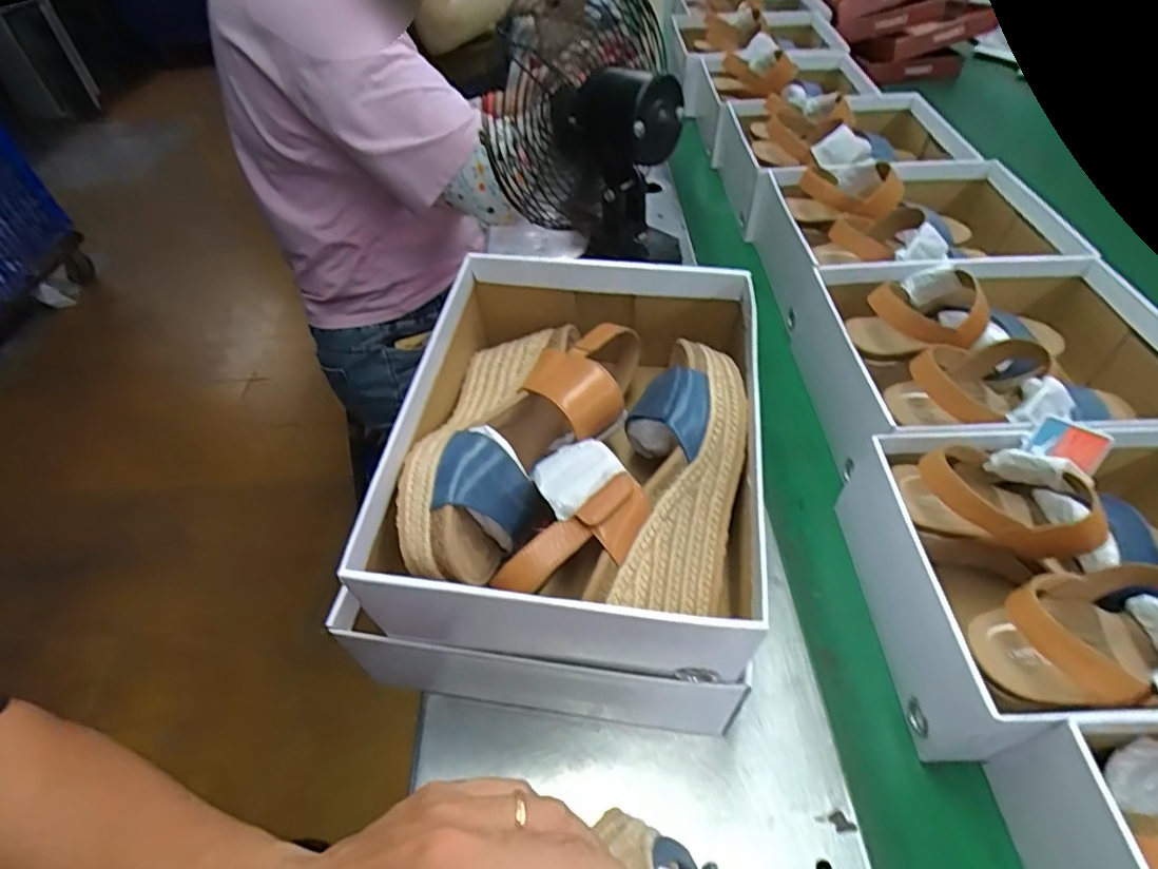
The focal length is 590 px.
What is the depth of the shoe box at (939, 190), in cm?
73.2
